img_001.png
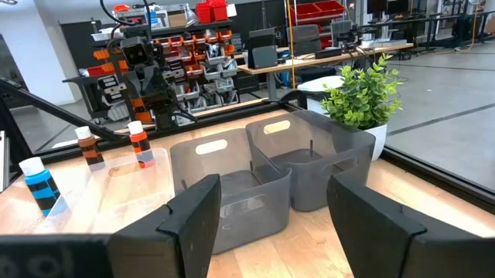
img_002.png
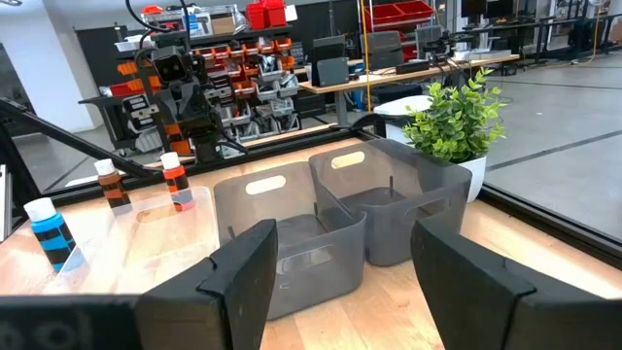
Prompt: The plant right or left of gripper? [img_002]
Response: right

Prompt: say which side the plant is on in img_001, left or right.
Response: right

